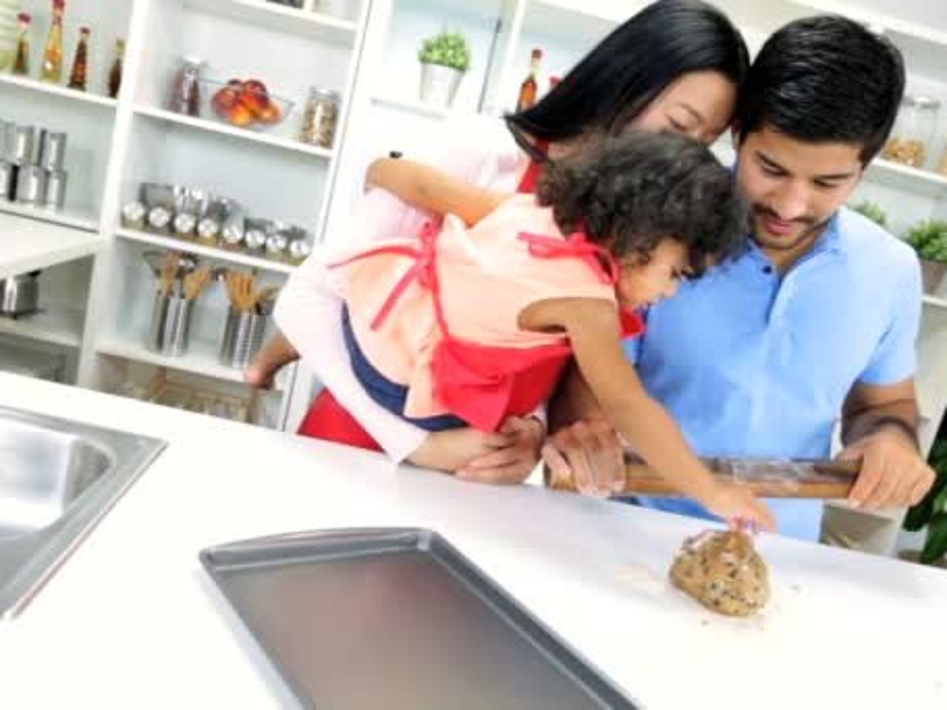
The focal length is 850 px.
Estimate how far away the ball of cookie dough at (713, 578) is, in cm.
94.5
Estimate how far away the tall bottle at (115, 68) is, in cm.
281.8
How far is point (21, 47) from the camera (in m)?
2.754
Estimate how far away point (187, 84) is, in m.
2.762
